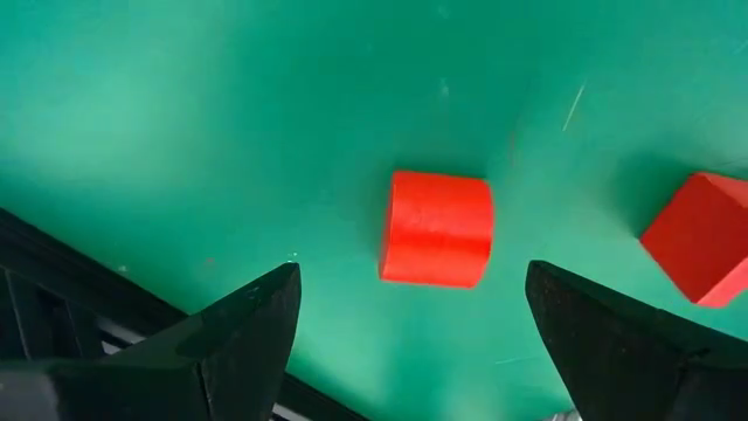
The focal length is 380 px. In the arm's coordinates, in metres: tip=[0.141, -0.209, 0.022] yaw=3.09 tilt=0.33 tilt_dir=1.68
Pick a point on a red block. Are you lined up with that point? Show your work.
Red block: pixel (435, 228)
Where the gripper would land: (411, 276)
Offset right in the picture: about 0.006 m
Offset up in the picture: about 0.015 m
Picture right, in the arm's axes = (cos(yaw), sin(yaw)) = (cos(3.09), sin(3.09)) = (-0.999, 0.052)
Picture up, in the arm's axes = (-sin(yaw), cos(yaw)) = (-0.052, -0.999)
Move = offset right * picture right + offset up * picture up = 0.006 * (-0.999, 0.052) + 0.015 * (-0.052, -0.999) = (-0.007, -0.015) m
Goal = tip + move = (0.141, -0.209) + (-0.007, -0.015) = (0.134, -0.224) m
Distance to move = sqrt((-0.007)^2 + (-0.015)^2) = 0.017 m
Lined up (within 0.02 m)? 0.017 < 0.02, so yes
